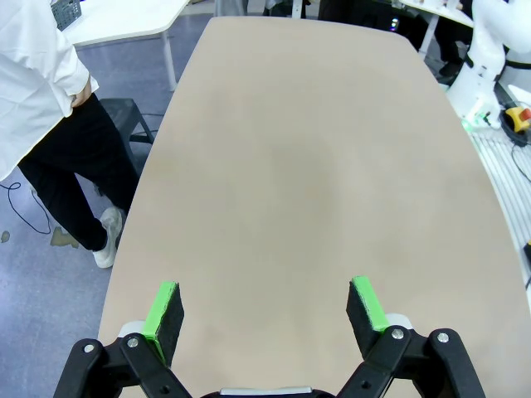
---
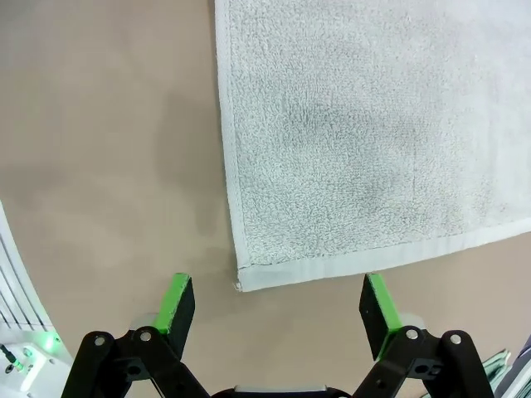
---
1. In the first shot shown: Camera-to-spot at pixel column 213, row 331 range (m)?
0.304 metres
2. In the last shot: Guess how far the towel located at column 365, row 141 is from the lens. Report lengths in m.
0.162 metres
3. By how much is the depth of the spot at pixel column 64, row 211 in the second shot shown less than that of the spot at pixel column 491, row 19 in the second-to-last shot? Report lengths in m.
0.350 metres
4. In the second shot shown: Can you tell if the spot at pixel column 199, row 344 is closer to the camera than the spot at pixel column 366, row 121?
nope
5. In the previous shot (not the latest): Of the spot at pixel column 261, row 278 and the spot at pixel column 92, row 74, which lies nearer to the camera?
the spot at pixel column 261, row 278
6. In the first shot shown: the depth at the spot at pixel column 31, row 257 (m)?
1.230 metres
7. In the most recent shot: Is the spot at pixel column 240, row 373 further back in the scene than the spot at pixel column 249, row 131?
yep
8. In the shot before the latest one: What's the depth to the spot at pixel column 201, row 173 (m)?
0.425 metres
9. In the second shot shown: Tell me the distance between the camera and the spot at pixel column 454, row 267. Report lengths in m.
0.210 metres
